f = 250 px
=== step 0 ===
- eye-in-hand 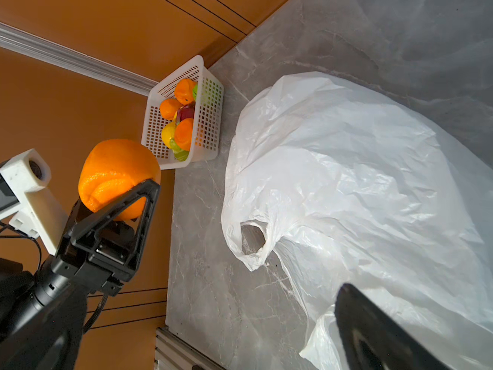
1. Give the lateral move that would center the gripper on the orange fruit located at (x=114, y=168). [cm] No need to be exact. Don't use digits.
left: eight centimetres
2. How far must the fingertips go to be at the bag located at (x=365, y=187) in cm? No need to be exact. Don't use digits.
twenty centimetres
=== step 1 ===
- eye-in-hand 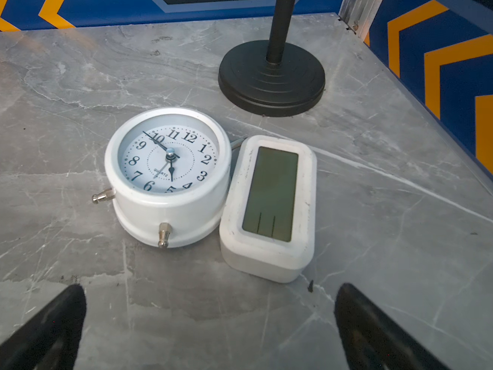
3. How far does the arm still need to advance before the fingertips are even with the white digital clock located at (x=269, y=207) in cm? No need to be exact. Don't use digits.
six centimetres
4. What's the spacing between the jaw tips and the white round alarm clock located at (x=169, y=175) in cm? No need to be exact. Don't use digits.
eight centimetres
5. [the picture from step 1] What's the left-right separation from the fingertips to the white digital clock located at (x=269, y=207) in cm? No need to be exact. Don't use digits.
right: four centimetres
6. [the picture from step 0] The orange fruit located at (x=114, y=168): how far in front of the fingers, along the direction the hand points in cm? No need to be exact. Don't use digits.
thirteen centimetres
